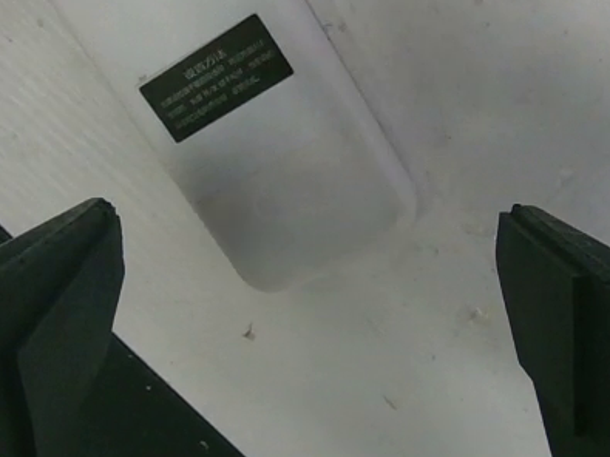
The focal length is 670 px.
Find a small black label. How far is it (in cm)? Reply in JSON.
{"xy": [238, 67], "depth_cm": 16.2}
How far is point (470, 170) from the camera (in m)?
0.18
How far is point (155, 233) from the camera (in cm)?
20.4
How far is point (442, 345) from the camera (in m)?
0.20
